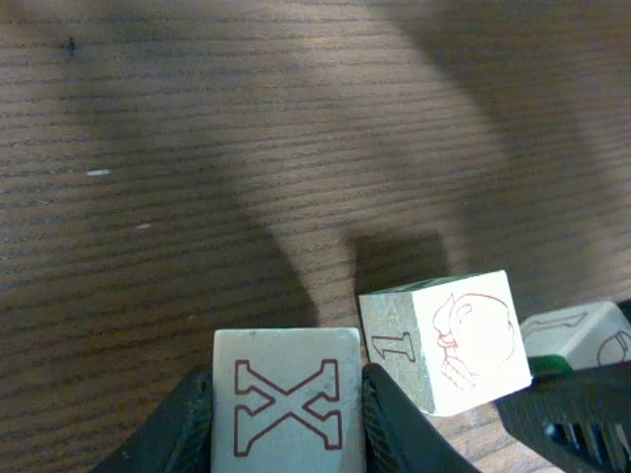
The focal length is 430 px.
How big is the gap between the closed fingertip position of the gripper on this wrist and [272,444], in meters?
0.02

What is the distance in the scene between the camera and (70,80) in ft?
0.35

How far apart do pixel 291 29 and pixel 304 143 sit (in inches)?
1.52

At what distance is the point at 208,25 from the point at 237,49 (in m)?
0.01

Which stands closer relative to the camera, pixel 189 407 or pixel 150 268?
pixel 189 407

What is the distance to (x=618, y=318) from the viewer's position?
12.6cm

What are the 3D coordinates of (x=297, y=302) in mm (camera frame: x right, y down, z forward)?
(-5, 19, 121)

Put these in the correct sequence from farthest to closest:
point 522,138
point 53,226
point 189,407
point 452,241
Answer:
point 522,138, point 452,241, point 53,226, point 189,407

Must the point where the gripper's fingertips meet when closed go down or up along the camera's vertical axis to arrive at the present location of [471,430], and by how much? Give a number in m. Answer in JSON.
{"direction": "down", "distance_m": 0.027}

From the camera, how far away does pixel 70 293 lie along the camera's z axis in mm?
99

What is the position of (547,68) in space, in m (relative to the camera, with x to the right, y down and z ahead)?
(0.096, -0.069, 0.182)

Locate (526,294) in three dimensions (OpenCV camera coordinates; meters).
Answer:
(0.074, 0.021, 0.156)

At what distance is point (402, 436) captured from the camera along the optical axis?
64 millimetres

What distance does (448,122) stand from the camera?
156 mm

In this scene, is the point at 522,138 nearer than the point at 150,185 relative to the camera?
No

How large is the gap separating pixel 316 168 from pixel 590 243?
0.12m

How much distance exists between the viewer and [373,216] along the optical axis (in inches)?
5.37

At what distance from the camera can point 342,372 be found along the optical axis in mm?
85

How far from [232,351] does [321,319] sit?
0.04 metres

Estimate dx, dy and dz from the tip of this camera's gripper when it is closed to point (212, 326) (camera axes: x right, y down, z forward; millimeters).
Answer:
(-20, -10, 16)

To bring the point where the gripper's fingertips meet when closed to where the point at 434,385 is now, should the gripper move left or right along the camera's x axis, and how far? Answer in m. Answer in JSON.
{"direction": "right", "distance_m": 0.035}

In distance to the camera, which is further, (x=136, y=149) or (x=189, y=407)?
(x=136, y=149)

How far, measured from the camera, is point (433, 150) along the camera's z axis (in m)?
0.15

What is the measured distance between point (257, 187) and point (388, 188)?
0.145ft

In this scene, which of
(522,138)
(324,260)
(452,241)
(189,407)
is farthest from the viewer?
(522,138)

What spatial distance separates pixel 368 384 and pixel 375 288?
51mm

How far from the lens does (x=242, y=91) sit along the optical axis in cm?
12.6
